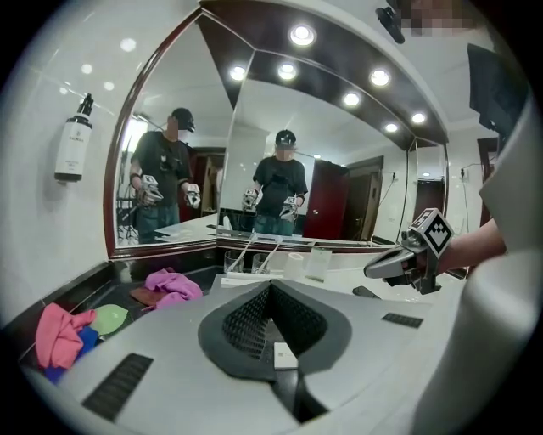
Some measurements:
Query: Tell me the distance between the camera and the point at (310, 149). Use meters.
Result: Roughly 2.00 meters
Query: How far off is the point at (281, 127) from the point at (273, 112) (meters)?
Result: Roughly 0.30 meters
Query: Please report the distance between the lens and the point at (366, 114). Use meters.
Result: Roughly 0.77 meters
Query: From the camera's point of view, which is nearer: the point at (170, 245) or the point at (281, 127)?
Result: The point at (170, 245)
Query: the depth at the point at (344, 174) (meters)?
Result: Roughly 2.06 meters
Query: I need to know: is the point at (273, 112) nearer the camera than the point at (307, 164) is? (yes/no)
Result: Yes
